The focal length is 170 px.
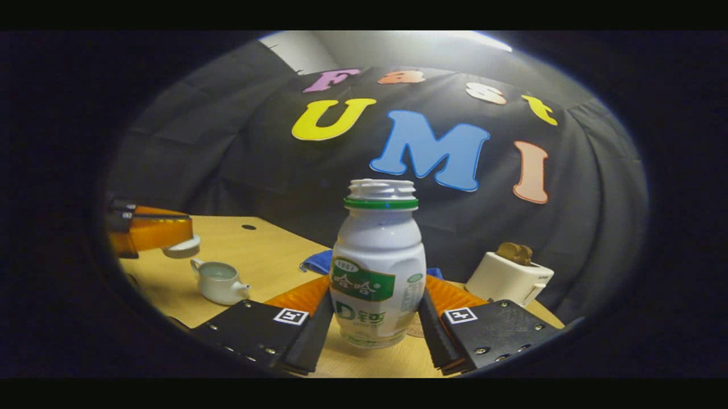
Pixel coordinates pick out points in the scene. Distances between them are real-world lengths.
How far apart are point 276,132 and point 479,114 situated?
0.838 metres

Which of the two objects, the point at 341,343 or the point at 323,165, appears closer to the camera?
the point at 341,343

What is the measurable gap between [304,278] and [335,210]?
0.993 feet

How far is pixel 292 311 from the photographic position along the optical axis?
0.073 metres

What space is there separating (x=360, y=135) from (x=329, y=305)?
58.3cm

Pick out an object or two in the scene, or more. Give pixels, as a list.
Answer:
- upright water bottle [378, 267]
- teapot lid [182, 247]
- open teapot [219, 281]

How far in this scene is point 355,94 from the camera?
0.523 metres

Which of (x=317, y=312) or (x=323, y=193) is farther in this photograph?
(x=323, y=193)

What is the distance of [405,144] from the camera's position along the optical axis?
0.499 metres

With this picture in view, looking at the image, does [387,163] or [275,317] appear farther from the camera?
[387,163]

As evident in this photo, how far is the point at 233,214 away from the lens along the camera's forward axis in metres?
0.583

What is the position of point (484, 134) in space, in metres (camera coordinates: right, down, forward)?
(0.440, -0.347, 0.418)

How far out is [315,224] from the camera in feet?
2.021

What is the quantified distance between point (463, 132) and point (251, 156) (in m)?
0.829

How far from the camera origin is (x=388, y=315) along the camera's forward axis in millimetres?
91

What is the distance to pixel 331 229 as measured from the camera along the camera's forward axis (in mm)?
593

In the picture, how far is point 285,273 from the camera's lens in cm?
33.1

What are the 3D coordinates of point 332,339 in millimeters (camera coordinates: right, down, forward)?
(-44, 192, 173)
